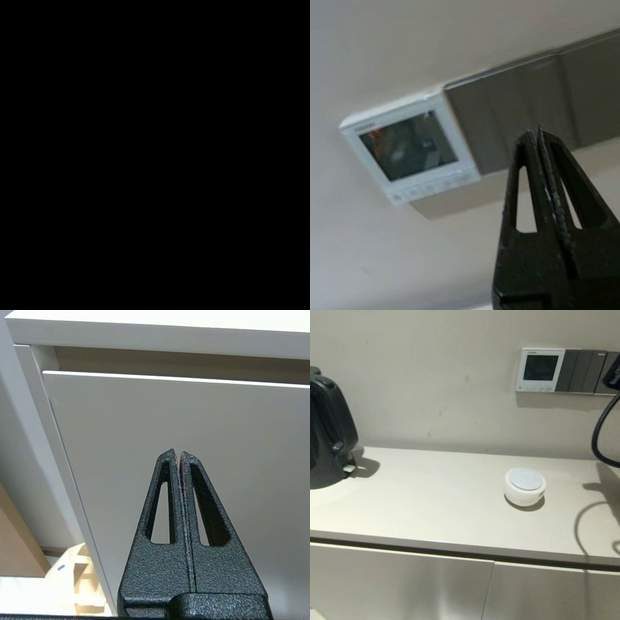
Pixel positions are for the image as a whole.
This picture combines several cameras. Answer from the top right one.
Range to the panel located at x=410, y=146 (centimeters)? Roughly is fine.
Maybe 24 centimeters.
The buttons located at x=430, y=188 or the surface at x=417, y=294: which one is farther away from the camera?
It would be the surface at x=417, y=294.
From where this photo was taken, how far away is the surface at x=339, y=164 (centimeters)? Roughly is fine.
I'd estimate 27 centimeters.
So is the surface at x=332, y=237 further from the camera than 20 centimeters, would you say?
yes
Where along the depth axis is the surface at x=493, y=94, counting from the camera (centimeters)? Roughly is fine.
Roughly 22 centimeters from the viewpoint.
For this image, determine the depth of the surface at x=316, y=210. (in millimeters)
About 307 millimeters.
